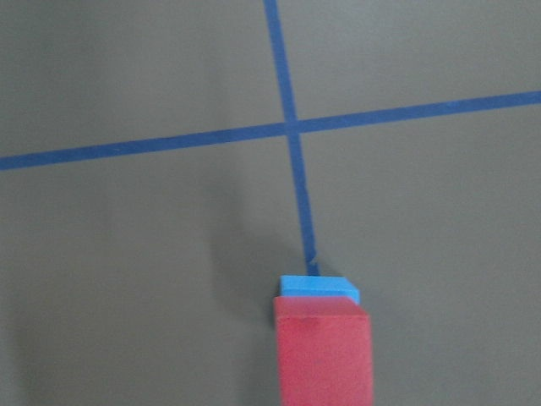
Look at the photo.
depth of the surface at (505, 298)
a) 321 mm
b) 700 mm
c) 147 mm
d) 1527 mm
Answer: a)
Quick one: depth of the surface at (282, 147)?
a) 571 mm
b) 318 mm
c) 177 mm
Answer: b)
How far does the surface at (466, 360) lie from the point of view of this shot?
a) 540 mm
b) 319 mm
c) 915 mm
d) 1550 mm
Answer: b)
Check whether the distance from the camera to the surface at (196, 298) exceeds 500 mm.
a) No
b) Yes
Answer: a)
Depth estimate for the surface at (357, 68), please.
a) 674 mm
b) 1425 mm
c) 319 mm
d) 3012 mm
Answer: c)
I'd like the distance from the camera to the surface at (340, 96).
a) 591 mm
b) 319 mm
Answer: b)
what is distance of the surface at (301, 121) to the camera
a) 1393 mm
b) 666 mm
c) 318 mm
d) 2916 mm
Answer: c)
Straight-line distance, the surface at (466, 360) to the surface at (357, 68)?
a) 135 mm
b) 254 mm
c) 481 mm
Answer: b)
